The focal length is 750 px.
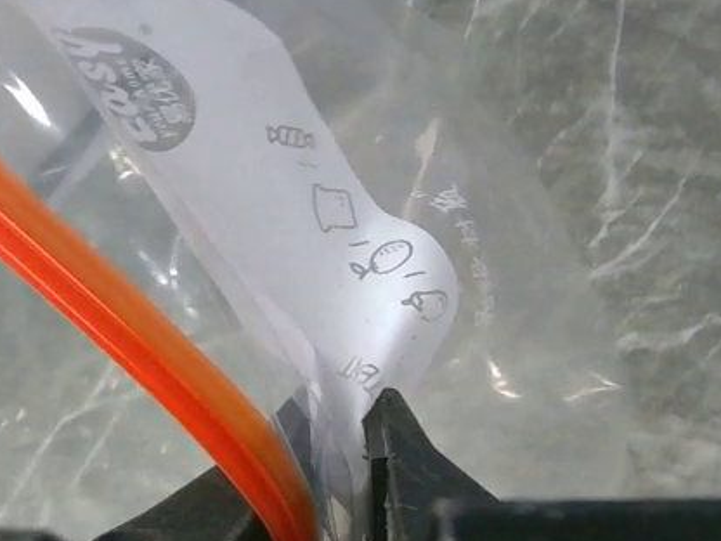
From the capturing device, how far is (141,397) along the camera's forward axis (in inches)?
16.15

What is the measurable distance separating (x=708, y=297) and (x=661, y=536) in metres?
0.32

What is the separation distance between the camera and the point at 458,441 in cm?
34.1

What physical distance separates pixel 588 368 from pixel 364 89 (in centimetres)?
17.6

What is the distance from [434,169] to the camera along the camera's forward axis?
36.9cm

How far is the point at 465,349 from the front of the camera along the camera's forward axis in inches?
13.55

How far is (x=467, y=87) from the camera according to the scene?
14.94 inches

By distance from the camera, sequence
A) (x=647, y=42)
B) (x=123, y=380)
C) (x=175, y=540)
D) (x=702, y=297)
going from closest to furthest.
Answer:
(x=175, y=540) < (x=702, y=297) < (x=647, y=42) < (x=123, y=380)

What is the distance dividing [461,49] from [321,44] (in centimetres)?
7.3

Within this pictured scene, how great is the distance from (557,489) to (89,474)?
0.25 m

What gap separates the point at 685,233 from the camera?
12.97 inches

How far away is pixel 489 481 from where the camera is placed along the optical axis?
13.13 inches

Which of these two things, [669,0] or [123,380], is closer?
[669,0]

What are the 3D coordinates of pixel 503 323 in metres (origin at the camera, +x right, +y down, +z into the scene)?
(0.066, 0.025, 0.344)

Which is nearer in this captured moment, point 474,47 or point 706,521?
point 706,521

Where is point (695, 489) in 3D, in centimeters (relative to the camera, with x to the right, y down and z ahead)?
(14.1, 9.2, 30.7)

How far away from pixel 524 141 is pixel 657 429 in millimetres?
146

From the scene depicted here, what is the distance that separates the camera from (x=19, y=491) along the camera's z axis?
0.43m

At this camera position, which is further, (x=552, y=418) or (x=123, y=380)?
(x=123, y=380)

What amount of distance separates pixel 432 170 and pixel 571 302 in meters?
0.09

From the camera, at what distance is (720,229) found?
12.79 inches

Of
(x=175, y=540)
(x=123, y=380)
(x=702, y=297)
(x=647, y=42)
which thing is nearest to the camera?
(x=175, y=540)

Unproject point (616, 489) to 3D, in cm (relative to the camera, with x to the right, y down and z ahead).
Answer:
(11.1, 9.5, 31.8)
